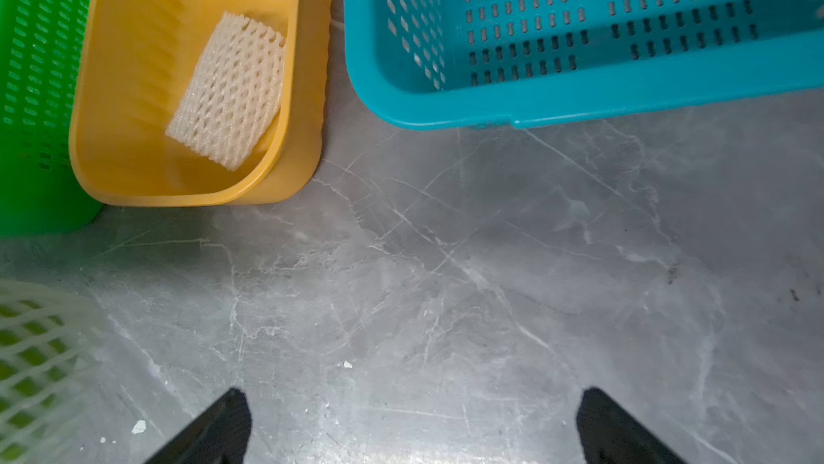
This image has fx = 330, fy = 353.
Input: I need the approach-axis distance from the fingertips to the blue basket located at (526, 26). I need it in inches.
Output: 7.7 inches
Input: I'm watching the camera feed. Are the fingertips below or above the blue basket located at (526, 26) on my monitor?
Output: below
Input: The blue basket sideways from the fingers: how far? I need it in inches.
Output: right: 3.2 inches
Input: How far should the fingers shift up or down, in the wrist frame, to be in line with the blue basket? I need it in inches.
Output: up: 3.7 inches
